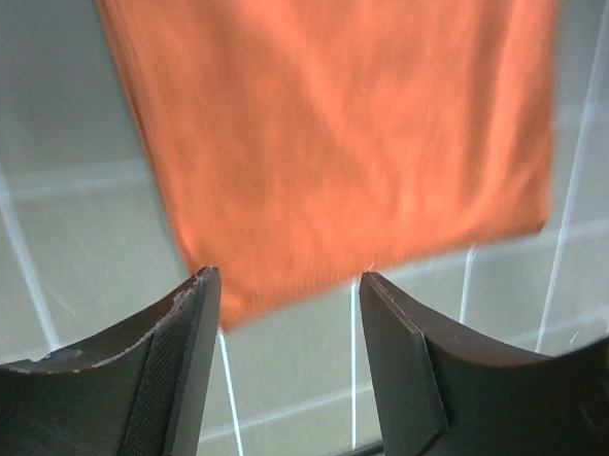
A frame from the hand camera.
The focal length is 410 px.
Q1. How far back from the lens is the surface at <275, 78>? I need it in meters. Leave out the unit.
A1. 0.243

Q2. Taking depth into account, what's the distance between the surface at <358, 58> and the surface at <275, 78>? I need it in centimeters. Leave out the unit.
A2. 5.4

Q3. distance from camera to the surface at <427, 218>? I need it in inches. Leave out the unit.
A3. 12.1

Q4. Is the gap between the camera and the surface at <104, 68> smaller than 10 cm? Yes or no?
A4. No

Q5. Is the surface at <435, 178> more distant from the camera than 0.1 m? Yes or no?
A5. Yes

